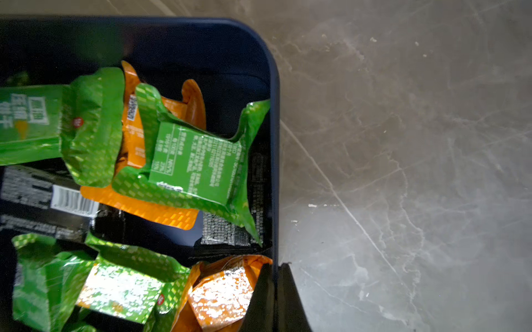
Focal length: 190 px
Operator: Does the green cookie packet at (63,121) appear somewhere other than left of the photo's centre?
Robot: no
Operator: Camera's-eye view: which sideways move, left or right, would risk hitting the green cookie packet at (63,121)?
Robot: left
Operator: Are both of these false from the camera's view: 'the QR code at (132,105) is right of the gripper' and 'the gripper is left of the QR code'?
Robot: yes
